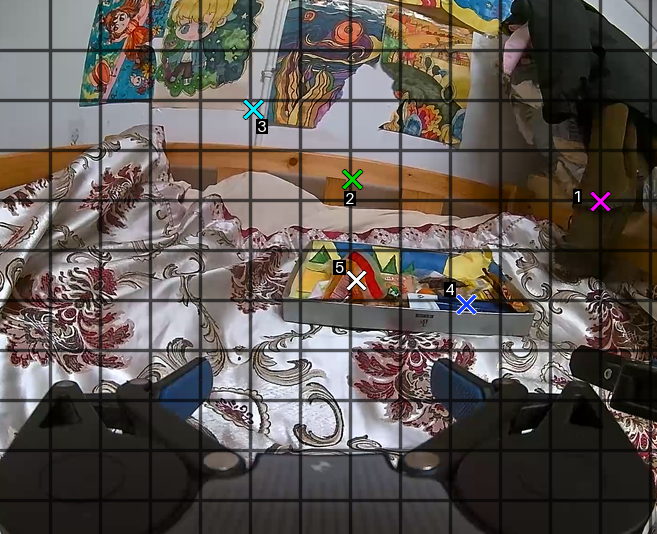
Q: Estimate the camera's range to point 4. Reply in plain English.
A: Somewhere near 422 millimetres.
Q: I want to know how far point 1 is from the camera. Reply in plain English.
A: That's 433 millimetres.
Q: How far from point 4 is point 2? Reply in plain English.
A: It comes to 447 millimetres.
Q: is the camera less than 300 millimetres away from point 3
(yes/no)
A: no
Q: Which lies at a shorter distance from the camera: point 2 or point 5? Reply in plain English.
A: Point 5, by the look of it.
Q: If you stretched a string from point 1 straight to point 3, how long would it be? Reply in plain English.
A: Around 755 millimetres, point to point.
